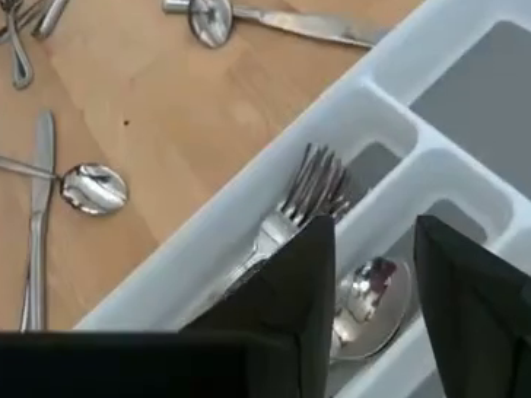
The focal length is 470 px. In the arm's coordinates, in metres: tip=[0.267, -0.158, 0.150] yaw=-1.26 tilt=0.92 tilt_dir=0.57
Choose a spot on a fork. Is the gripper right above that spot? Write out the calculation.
Fork: pixel (309, 191)
Where the gripper would land: (447, 334)
Gap right in the image ≈ -0.064 m
Gap up in the image ≈ 0.074 m
Image right, in the arm's axes = (cos(yaw), sin(yaw)) = (cos(-1.26), sin(-1.26)) = (0.306, -0.952)
Image up, in the arm's axes = (-sin(yaw), cos(yaw)) = (0.952, 0.306)
Move = gap right × image right + gap up × image up = -0.064 × (0.306, -0.952) + 0.074 × (0.952, 0.306) = (0.051, 0.084) m
Goal = tip + move = (0.267, -0.158) + (0.051, 0.084) = (0.318, -0.074) m
Distance to move = √(0.051² + 0.084²) = 0.098 m
Lined up (within 0.02 m)? 0.098 ≥ 0.02, so no
